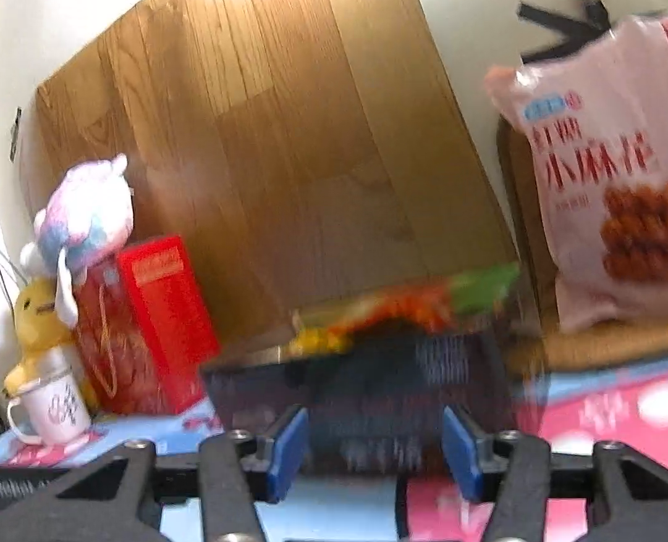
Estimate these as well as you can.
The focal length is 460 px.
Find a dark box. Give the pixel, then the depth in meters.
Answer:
x=359, y=398, 0.226 m
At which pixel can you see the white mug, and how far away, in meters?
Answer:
x=54, y=410, 0.489 m
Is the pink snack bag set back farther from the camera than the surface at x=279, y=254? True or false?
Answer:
false
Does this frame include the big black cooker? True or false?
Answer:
false
